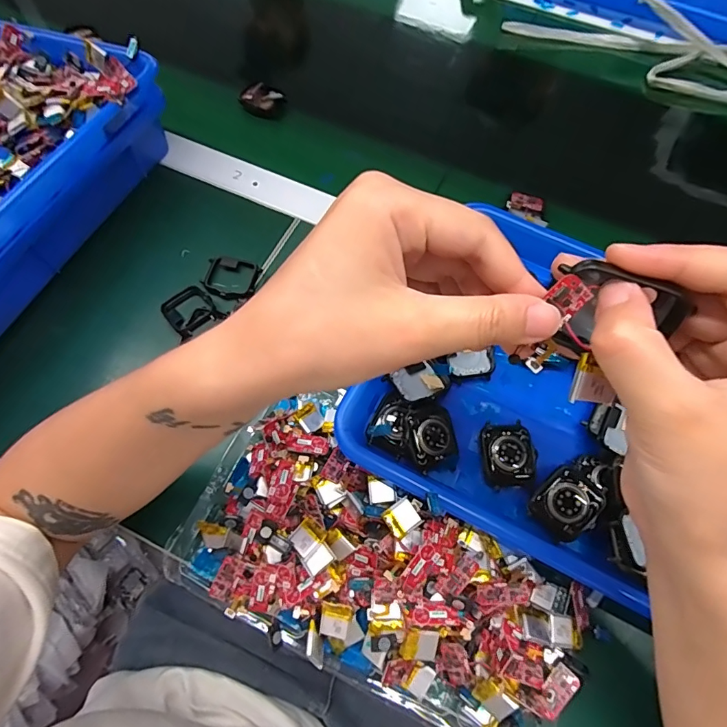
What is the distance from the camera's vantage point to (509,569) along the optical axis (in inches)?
11.52

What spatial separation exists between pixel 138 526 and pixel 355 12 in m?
1.631

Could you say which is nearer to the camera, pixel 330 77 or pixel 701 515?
pixel 701 515

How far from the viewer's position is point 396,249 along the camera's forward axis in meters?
0.150

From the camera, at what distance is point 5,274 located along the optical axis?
1.139 feet

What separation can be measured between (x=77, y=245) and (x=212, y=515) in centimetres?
28.2

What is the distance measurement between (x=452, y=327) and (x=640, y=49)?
0.638 meters

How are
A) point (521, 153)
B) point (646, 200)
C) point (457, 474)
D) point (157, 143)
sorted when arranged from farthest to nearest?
point (521, 153) → point (646, 200) → point (157, 143) → point (457, 474)

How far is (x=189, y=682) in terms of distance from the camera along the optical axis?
388mm

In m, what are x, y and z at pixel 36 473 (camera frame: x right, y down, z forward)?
(-0.166, 0.056, 0.230)

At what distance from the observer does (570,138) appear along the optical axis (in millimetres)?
1018

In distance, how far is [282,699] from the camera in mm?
408

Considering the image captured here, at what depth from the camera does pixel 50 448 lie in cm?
22.2

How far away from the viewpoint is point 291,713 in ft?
1.300

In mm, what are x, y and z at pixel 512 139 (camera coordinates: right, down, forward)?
(352, -526, 1063)

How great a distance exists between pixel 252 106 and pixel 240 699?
580mm

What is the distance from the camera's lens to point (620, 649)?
0.287 m

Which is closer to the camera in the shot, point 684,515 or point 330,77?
point 684,515

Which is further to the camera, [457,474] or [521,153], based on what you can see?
[521,153]

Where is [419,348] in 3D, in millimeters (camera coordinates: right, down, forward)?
(19, -5, 150)

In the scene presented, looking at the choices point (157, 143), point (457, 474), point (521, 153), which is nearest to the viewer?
point (457, 474)

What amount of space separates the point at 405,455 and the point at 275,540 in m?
0.101

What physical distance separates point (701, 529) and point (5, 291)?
18.07 inches
